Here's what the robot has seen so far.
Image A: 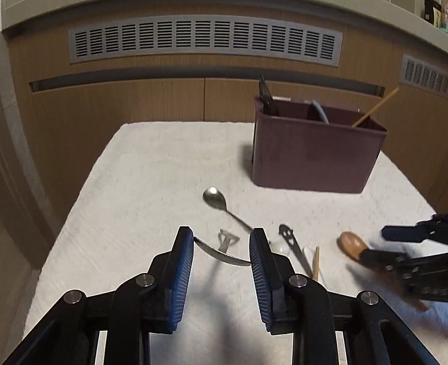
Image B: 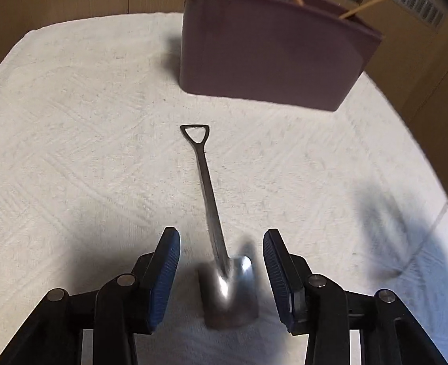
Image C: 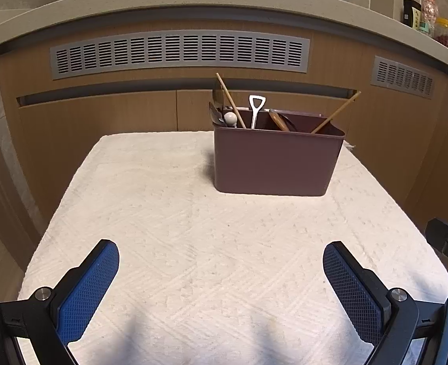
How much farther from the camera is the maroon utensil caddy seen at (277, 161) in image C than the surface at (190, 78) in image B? 12.9cm
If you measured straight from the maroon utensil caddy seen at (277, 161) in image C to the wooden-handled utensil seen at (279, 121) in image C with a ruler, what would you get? 5.5cm
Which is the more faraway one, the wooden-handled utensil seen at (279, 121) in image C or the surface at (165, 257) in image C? the wooden-handled utensil seen at (279, 121) in image C
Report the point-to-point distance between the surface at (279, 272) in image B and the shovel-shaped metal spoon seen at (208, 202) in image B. 8.3cm
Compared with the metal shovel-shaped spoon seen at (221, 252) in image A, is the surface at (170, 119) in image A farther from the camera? yes
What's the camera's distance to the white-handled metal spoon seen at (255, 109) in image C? 36.4cm
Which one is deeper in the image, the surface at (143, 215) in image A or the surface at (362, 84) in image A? the surface at (362, 84) in image A
